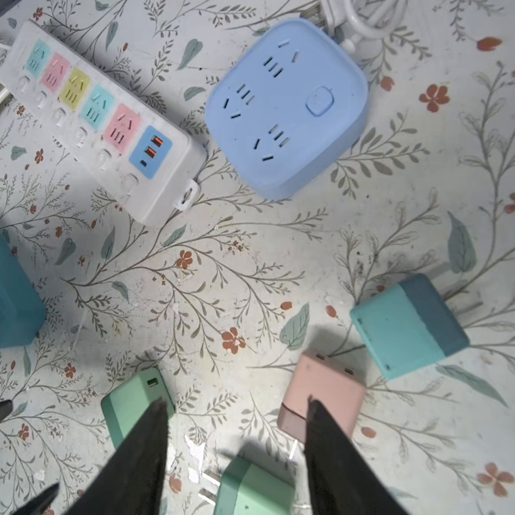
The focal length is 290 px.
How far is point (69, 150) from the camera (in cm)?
28.1
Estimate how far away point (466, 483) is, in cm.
15.8
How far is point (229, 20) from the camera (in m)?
0.260
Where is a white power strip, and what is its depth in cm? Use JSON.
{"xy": [132, 149], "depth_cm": 24.8}
